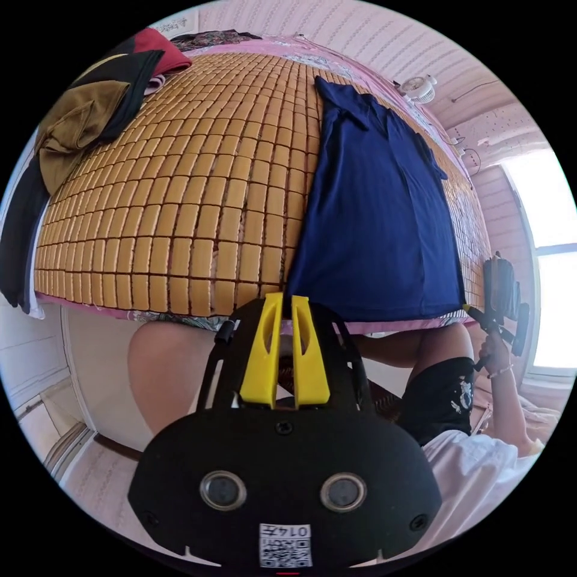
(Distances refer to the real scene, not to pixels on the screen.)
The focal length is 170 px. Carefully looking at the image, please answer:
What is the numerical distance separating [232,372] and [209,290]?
12.8 cm

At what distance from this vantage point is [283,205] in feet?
0.645

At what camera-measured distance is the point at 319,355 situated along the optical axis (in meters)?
0.078

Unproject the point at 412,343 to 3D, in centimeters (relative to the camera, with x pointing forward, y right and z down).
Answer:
(48.6, 41.7, 17.1)

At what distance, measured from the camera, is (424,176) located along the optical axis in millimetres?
324

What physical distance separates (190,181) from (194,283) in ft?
0.421

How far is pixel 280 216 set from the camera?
19.6 centimetres

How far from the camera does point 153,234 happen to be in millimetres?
147

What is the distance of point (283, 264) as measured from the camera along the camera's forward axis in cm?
19.6

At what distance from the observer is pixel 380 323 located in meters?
0.248

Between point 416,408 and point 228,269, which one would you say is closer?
point 228,269

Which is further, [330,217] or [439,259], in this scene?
[439,259]

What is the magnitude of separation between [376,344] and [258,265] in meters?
0.598

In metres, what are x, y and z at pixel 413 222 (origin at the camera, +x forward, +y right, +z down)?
(0.279, 0.252, -0.149)

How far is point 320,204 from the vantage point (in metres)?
0.212

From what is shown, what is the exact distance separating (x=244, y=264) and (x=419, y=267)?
318 millimetres

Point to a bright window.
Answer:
[556,252]
